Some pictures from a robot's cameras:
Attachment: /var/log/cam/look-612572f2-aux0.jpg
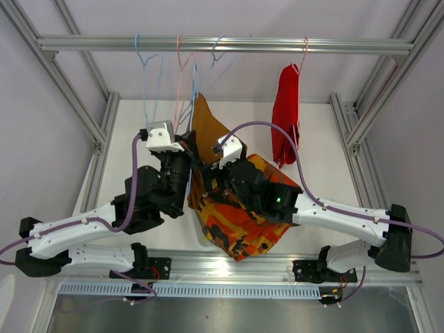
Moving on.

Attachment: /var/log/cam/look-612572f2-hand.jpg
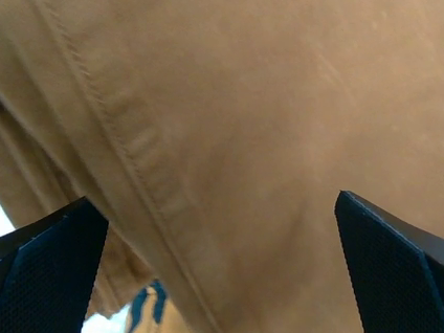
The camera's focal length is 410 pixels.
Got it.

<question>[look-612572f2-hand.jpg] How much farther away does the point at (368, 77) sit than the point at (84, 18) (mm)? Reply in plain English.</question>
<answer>Around 71 mm, I think.</answer>
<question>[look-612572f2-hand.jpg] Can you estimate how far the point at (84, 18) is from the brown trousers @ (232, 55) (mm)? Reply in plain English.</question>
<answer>approx 49 mm</answer>
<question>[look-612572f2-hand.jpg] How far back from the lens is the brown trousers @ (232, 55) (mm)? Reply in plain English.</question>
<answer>Maybe 134 mm.</answer>
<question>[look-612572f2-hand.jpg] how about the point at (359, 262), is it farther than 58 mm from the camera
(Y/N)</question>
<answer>Y</answer>
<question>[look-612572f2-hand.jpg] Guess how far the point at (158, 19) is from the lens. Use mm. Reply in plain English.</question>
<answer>It's roughly 117 mm from the lens.</answer>
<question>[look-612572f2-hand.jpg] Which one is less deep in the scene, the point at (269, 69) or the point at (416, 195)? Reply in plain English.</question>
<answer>It's the point at (269, 69).</answer>
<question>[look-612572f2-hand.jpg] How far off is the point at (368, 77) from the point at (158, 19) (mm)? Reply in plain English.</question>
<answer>It comes to 100 mm.</answer>
